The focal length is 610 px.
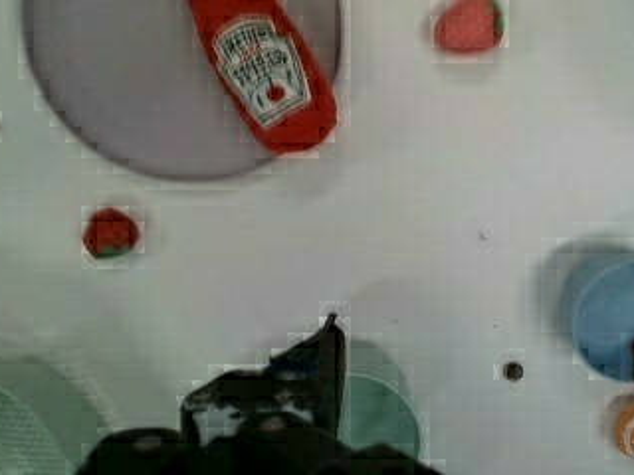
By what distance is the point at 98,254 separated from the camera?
0.46 meters

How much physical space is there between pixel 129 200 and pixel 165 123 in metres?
0.06

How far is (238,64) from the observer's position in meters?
0.41

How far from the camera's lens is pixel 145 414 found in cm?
46.4

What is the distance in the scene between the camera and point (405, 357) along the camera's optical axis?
1.452 feet

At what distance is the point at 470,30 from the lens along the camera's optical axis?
41.2 centimetres

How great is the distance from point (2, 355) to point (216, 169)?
0.21 metres

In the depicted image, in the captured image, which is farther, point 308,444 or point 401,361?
point 401,361

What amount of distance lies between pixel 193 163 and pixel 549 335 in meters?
0.28

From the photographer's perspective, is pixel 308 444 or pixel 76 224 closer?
pixel 308 444

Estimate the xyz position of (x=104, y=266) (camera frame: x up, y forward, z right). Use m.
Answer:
(-0.021, 0.460, -0.154)

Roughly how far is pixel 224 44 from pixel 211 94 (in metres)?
0.04

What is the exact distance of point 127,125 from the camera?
0.44 m

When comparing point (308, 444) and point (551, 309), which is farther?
point (551, 309)

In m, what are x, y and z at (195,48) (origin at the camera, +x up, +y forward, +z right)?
(0.132, 0.432, -0.084)

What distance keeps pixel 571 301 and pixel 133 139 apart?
0.33 m

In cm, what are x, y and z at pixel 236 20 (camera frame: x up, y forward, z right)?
(14.2, 40.4, -5.2)

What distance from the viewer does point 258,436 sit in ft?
0.32

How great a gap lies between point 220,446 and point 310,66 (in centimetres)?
33.5

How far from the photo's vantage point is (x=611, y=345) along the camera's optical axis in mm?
427

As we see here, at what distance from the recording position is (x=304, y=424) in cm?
10.1
